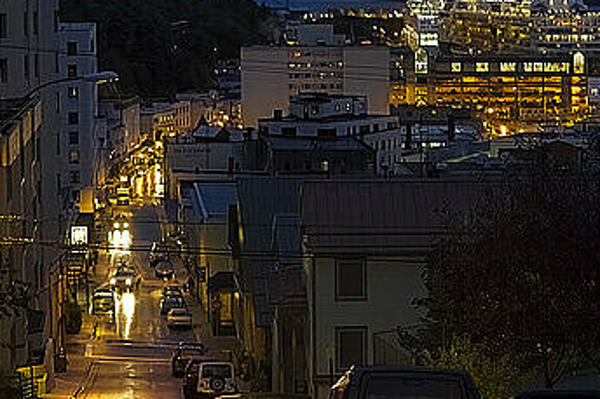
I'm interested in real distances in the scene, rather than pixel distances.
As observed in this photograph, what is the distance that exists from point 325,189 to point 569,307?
2130cm

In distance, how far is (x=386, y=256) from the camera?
55.1 meters

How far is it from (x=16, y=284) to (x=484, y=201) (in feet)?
63.8

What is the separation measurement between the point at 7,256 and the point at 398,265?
1559 cm

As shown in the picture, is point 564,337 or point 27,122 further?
point 27,122

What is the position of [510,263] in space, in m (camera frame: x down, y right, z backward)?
(1.33, 4.33, -36.69)

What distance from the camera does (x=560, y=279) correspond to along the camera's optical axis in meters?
36.2

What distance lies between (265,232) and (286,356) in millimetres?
9335

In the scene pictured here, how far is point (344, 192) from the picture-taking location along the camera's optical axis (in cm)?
5654

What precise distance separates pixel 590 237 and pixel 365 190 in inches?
797

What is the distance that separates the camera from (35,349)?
2869 inches

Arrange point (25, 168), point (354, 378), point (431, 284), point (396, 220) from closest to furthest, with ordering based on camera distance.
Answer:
point (354, 378) → point (431, 284) → point (396, 220) → point (25, 168)

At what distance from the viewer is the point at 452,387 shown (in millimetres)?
18757

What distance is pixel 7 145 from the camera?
6046 centimetres

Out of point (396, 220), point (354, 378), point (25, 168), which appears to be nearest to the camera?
point (354, 378)

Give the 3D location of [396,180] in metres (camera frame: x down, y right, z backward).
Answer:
(-0.61, 3.09, -56.98)

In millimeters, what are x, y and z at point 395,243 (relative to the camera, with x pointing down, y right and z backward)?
(1343, 2928, -54905)

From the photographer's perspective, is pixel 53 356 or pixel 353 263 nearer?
pixel 353 263

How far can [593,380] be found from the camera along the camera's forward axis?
41019 millimetres

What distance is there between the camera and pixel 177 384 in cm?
7413

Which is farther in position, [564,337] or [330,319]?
[330,319]

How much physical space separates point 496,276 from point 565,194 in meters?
2.37

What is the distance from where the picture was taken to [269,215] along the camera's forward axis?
73.6m
